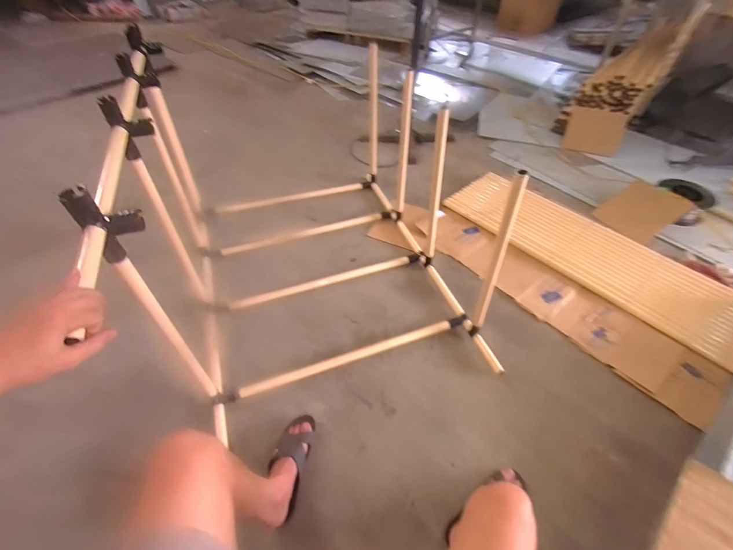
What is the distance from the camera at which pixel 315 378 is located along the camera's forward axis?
3.554ft

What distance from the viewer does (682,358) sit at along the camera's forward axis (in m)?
1.13

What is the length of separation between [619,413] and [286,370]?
977 millimetres

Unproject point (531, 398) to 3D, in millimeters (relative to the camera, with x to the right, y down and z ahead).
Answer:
(498, 372, 1051)

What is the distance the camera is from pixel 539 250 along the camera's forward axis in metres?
1.46

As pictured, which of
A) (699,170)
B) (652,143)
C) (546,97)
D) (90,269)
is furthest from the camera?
(546,97)

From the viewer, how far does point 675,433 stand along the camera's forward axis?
2.948 ft

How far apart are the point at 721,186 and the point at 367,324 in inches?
73.13

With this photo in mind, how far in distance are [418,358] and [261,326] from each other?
0.53 meters

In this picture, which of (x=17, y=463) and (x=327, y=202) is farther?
(x=327, y=202)

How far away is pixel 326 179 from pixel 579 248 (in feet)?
4.71

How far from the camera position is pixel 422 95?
233.0 cm

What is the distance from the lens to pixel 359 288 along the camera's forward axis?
51.52 inches

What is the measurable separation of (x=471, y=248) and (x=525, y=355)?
1.720 ft

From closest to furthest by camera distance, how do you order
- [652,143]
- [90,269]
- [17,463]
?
[90,269] → [17,463] → [652,143]

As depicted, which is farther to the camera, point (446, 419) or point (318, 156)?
point (318, 156)

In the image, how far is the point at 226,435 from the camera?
3.228 feet

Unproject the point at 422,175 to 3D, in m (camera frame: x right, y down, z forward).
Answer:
(0.281, -0.499, 1.754)

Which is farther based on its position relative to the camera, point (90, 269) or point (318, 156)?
point (318, 156)

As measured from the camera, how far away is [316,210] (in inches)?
69.66

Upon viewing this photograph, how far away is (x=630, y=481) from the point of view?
2.872ft

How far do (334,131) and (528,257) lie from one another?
1.34m

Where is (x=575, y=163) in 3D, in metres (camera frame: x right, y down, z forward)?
(1.172, -0.626, 1.961)
